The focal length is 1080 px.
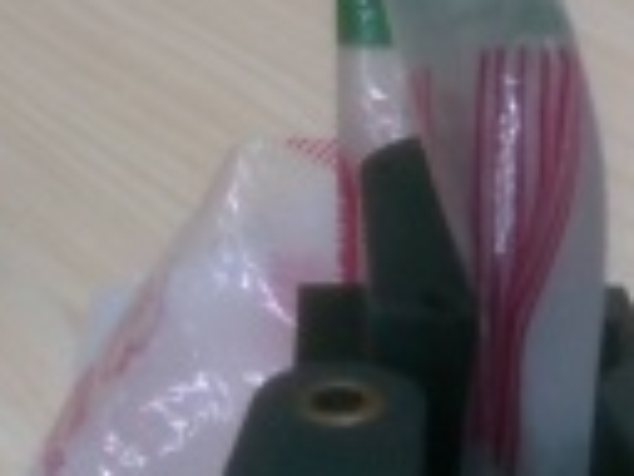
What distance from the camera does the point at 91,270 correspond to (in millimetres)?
319

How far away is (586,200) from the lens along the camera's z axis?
0.081m

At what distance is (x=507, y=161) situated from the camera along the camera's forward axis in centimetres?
8.5

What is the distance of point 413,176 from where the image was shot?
9.8 cm

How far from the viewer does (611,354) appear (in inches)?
3.16

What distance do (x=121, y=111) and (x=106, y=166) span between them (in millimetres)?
27

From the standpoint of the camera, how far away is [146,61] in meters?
0.386

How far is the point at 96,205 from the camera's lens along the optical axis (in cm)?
33.7

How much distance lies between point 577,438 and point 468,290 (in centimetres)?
1.5

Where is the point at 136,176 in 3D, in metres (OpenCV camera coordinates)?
(-0.057, -0.020, 0.346)

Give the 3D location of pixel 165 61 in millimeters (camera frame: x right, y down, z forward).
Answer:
(-54, -64, 386)

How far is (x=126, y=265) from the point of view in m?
0.321

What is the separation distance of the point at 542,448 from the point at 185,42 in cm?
33.9

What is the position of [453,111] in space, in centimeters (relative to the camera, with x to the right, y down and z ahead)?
(1.2, -1.1, 9.3)

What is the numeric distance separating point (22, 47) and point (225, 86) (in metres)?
0.078

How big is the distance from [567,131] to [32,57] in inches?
13.08

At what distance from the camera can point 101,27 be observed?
15.78 inches
